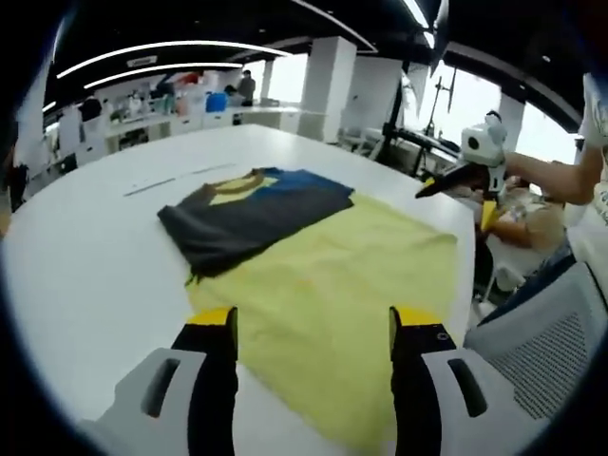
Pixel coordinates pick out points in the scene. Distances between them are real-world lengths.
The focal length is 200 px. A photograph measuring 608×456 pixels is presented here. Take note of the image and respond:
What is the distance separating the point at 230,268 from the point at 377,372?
17.7cm

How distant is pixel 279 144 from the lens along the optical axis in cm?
69.2

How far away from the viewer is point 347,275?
0.724 ft

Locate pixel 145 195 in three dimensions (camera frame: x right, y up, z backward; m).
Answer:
(-0.341, 0.059, -0.303)

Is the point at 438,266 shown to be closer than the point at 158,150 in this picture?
Yes

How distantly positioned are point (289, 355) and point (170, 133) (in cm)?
237.5

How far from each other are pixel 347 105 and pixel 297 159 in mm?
4666

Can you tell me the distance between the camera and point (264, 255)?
0.227m

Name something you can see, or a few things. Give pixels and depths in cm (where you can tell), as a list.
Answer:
- garment [328, 271]: 22.2 cm
- white table [85, 256]

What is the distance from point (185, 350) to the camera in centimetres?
6.1

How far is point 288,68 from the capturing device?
14.158 ft

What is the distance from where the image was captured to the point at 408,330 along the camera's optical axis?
3.16 inches

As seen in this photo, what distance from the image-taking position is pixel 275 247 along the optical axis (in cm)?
24.1

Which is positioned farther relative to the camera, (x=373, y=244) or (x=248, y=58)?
(x=248, y=58)

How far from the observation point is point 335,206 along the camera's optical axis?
0.347 m

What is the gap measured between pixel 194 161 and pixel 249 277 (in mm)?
452

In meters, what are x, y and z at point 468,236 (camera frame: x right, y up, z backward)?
(0.346, -0.026, -0.350)

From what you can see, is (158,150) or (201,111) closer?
(158,150)
